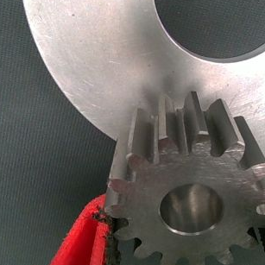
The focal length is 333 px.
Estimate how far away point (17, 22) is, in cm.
11.6
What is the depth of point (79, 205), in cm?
14.6
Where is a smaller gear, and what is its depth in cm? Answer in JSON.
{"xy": [191, 194], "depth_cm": 8.5}
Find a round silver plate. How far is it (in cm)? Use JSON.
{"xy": [102, 68], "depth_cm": 11.6}
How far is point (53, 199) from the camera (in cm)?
14.5
